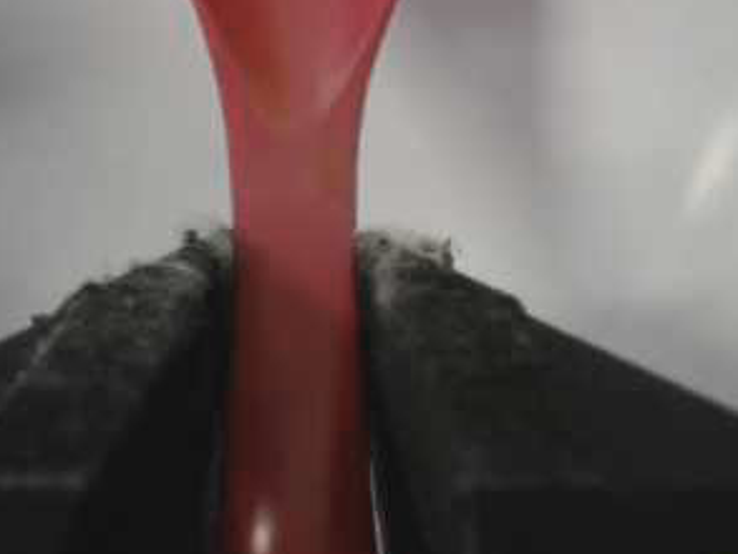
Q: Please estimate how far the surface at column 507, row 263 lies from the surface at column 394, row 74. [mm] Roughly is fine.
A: 33
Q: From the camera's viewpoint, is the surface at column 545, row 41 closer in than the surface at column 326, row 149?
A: no
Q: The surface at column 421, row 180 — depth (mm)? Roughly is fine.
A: 240
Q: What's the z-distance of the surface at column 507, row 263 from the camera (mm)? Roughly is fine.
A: 230
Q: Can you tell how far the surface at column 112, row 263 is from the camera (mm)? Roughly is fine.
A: 237
